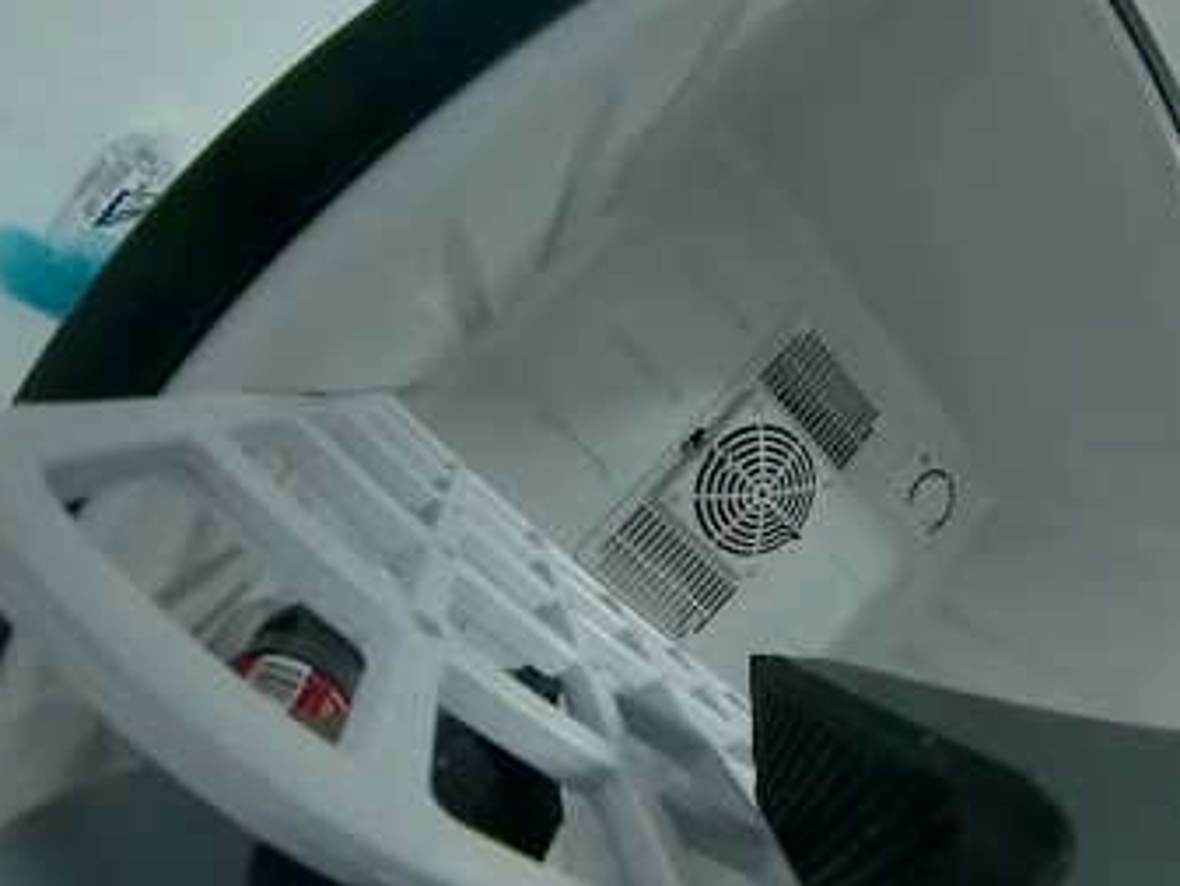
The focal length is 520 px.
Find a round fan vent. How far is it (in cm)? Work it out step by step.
Location: (751, 492)
Opposite edges: (752, 421), (752, 555)
Size in pixels = 555 - 421 = 134 px
True size ≈ 8.2 cm
Distance from the camera = focal length × true size / size in pixels = 520 × 8.2 / 134 = 31.8 cm
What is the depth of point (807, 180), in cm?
26.3
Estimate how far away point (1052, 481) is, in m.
0.292
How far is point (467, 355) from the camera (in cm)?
26.0
